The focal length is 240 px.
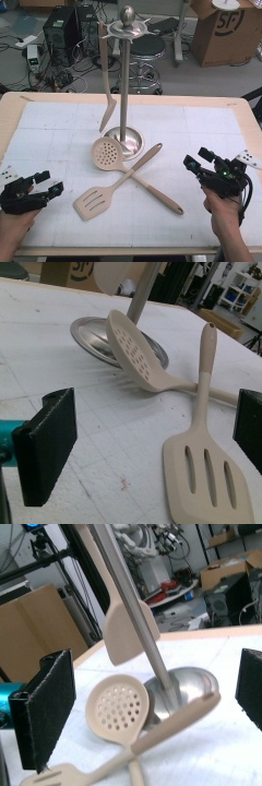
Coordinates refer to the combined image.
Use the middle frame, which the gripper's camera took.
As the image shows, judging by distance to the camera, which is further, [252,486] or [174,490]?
[252,486]

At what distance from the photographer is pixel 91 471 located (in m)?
0.16

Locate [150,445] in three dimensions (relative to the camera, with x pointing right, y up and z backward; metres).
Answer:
(0.017, -0.045, -0.205)

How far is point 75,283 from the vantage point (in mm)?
1705

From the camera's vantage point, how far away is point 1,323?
265 millimetres

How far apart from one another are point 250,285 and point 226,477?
4392mm

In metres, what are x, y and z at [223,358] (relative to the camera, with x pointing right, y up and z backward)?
(0.186, 0.069, -0.474)

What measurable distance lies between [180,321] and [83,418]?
44.8 centimetres

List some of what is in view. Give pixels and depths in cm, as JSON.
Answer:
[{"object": "blade", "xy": [206, 484], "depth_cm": 18.2}]

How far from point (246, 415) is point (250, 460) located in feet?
0.06

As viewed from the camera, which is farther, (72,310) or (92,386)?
(72,310)

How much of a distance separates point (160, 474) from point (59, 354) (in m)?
0.17

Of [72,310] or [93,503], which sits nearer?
[93,503]

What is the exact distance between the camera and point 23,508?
5.10 inches

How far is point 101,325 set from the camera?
0.35 m

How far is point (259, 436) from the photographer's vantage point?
86 millimetres

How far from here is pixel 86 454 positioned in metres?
0.17

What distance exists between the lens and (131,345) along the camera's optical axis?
0.29 m
